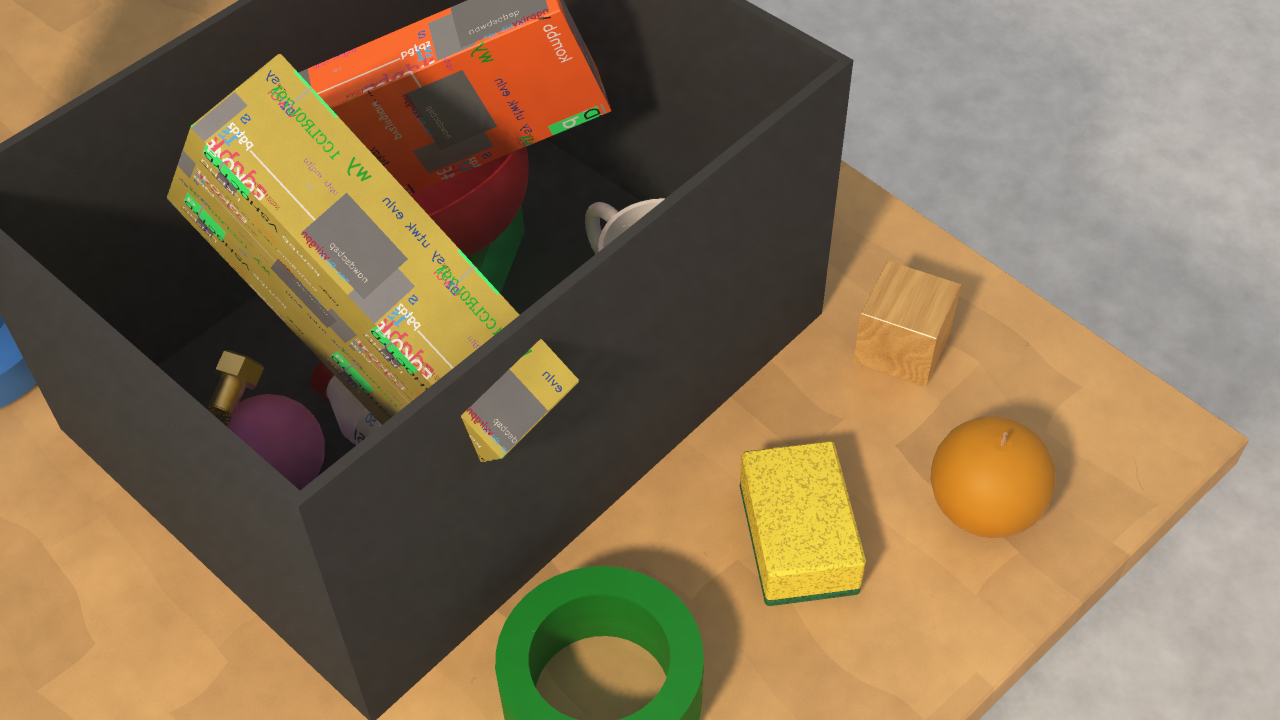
The sponge located at (801, 523) vs the box located at (351, 257): how much deeper into the scene is the first, in mm? Tell me briefly.
Roughly 153 mm.
Estimate the camera's range to the point at (707, 84). Answer in mm. Tell me briefly.
It's roughly 959 mm from the lens.
How long would a straight line from the bolt located at (233, 383) to the point at (634, 589) be, in mm? Tell me briefly.
Roughly 264 mm in a straight line.
